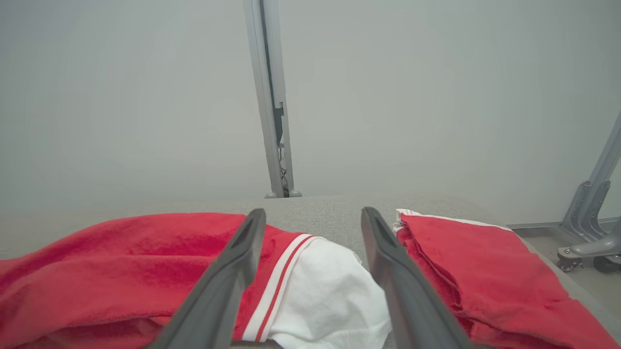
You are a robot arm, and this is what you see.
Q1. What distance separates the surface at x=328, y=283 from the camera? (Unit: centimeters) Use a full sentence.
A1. From the lens, the surface at x=328, y=283 is about 18.0 centimeters away.

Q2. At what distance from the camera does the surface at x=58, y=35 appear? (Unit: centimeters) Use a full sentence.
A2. In this image, the depth of the surface at x=58, y=35 is roughly 54.8 centimeters.

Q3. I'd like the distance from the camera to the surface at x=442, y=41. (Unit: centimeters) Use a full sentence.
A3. The surface at x=442, y=41 sits 56.7 centimeters from the camera.

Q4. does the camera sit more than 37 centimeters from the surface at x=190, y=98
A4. yes

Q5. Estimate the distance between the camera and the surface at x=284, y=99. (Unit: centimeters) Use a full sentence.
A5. In camera coordinates, the surface at x=284, y=99 has a depth of 63.8 centimeters.

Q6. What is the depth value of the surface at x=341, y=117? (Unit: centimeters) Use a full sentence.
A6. Looking through the camera, the surface at x=341, y=117 is about 65.3 centimeters away.

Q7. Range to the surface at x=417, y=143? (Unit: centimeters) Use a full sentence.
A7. The surface at x=417, y=143 is at a depth of 68.5 centimeters.

